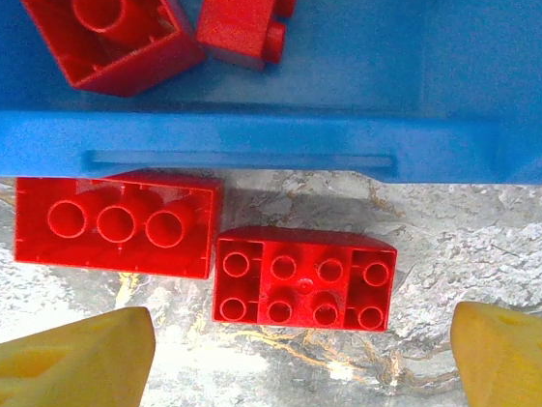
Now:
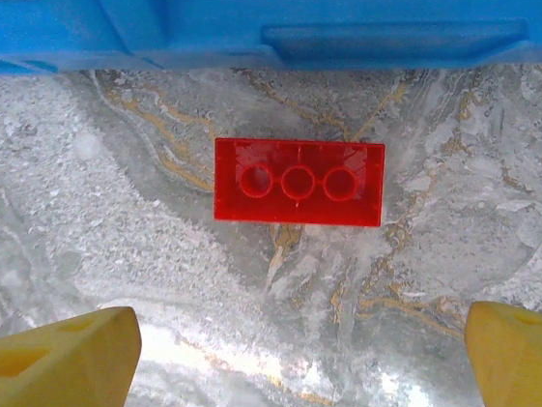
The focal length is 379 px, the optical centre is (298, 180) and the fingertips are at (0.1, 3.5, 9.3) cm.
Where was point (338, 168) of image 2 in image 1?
[162, 211]
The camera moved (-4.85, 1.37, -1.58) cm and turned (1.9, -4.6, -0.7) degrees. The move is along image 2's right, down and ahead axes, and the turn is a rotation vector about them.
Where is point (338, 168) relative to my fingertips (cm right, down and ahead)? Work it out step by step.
Match in image 1: (162, 211)
Lens distortion: small
Corrected for the turn = (162, 211) rotated by (-1.9, 4.6, 0.7) degrees = (195, 221)
Shift in x = 195 - 338 = -143 px
Pixels from centre = 195 - 298 = -103 px
Depth = (focal length * move right - pixels from centre * move ahead) / shift = (379 * (-4.85) - (-103) * (-1.58)) / (-143) = (-1838.15 - 162.74) / (-143) = -2000.89 / (-143) = 14.0 cm
Right of the camera = (x - centre x) * depth / focal length = (338 - 298) * 14.0 / 379 = 1.5 cm
Down from the camera = (y - centre y) * depth / focal length = (168 - 180) * 14.0 / 379 = -0.4 cm
From the fingertips = (right, down, depth) - fingertips = (1.5, -0.4, 14.0) - (0.1, 3.5, 9.3) = (1.4, -3.9, 4.7) cm
Would the fingertips close on that exact spot? no
